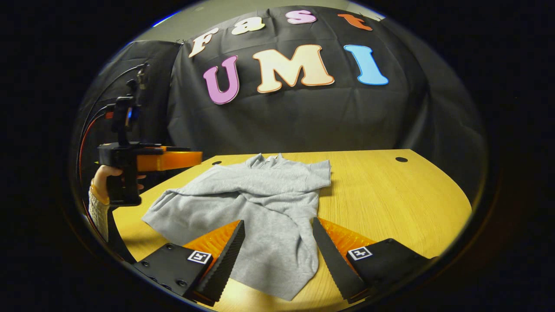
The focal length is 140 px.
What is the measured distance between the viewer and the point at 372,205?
0.755 ft

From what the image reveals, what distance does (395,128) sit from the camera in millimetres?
484

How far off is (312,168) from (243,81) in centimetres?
62.9

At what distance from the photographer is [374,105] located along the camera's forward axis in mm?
486

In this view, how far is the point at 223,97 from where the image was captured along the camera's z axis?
0.691 meters

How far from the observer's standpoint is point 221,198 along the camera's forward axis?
0.332m

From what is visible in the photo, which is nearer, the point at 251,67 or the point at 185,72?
the point at 251,67

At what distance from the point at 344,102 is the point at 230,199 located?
2.049 ft

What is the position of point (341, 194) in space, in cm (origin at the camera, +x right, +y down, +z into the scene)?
(14.7, 9.2, 29.5)

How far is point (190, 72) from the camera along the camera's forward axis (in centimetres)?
67.1

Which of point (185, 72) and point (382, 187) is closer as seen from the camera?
point (382, 187)

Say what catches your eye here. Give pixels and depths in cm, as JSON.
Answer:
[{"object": "gray shirt", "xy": [260, 203], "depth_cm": 30.6}, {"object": "yellow counter", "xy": [390, 199], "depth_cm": 22.8}]

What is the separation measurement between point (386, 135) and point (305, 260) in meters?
0.680

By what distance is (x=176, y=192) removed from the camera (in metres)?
0.336

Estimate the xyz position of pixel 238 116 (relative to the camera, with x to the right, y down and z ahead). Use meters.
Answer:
(-0.226, -0.275, 0.719)

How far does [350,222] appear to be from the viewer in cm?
20.5

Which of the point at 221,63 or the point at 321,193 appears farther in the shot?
the point at 221,63
